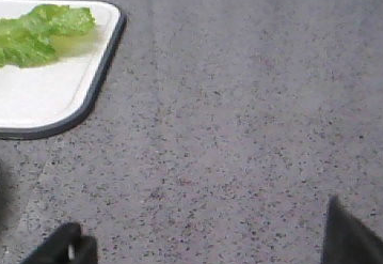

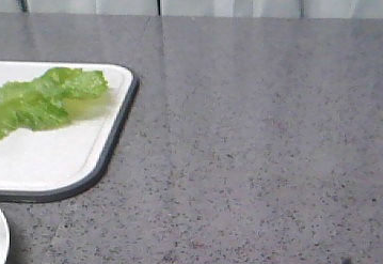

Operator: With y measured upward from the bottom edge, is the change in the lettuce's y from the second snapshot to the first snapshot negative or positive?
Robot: Positive.
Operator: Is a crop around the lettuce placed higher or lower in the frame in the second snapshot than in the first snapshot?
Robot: Lower.
